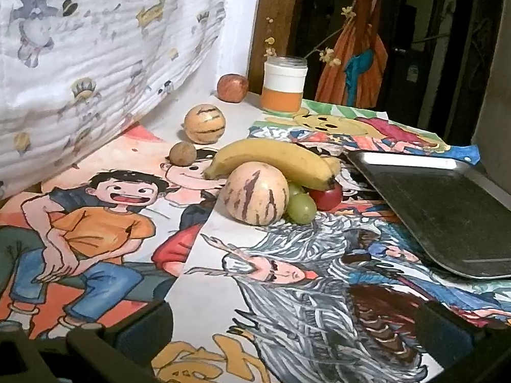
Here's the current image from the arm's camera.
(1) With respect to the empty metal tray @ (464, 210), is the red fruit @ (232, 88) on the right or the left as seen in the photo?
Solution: Left.
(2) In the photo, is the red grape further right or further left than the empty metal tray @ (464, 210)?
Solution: Left.
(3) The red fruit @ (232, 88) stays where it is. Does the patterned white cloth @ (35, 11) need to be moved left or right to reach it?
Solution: Right.
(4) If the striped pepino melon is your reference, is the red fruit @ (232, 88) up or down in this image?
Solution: Up.
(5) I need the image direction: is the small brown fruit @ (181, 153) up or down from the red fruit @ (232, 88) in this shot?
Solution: Down.
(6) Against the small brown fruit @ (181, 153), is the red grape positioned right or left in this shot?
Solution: Right.
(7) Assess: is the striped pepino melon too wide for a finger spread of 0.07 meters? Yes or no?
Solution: No.
